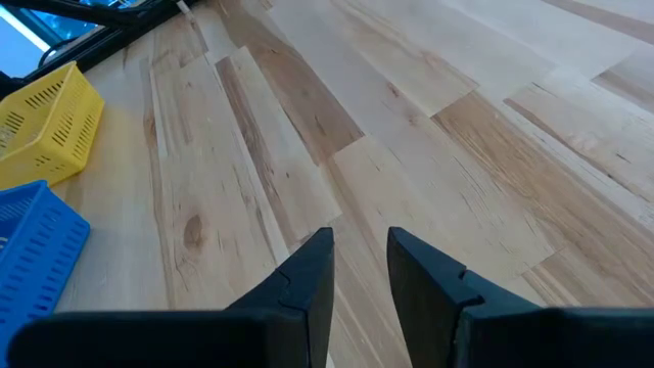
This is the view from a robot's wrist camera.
Question: Please say whether the yellow basket located at (51,111) lies to the right of the robot's hand. Yes or no?
Answer: No.

Question: Please say whether the blue basket located at (44,230) lies to the right of the robot's hand. Yes or no?
Answer: No.

Question: would 10 cm of forward travel leave the gripper short of the yellow basket located at (51,111)
Yes or no?
Answer: Yes.

Question: Along the gripper's pointing direction, how far is the fingertip plane from the blue basket located at (44,230)? In cm, please.
Answer: Approx. 13.8 cm.

